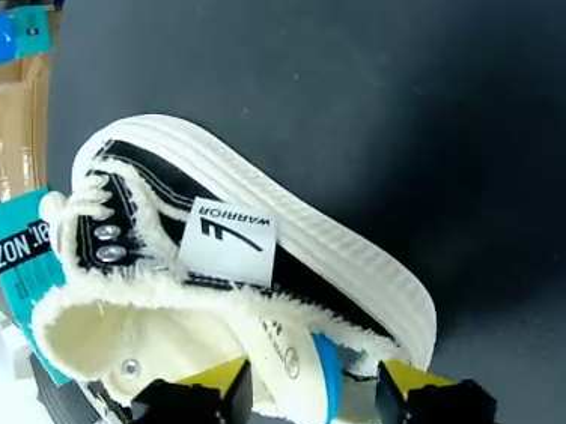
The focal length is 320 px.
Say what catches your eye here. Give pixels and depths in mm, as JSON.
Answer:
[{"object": "blue insole", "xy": [331, 384], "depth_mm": 98}]

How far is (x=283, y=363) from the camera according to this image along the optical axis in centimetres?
10.4

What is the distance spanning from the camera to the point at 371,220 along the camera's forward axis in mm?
133

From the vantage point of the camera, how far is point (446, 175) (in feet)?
0.355

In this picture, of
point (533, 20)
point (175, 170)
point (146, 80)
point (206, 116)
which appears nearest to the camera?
point (533, 20)

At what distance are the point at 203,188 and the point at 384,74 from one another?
0.302 feet

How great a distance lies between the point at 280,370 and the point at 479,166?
4.15 inches

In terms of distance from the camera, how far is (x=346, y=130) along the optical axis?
12.7 cm

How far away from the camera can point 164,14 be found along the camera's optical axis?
16.8 cm

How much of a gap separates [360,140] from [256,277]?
0.224 ft

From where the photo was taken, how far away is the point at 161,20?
17.1 cm

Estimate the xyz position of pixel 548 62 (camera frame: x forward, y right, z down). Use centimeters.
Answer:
(7.1, 8.9, -5.5)

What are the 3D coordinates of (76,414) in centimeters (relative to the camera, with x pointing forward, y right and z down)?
(164.6, -162.6, 146.9)

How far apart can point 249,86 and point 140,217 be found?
8.1 centimetres

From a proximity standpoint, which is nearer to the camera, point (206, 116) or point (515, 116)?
point (515, 116)

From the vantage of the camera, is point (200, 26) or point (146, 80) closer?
point (200, 26)

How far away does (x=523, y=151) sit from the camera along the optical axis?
8.7cm

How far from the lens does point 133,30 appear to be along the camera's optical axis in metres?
0.192
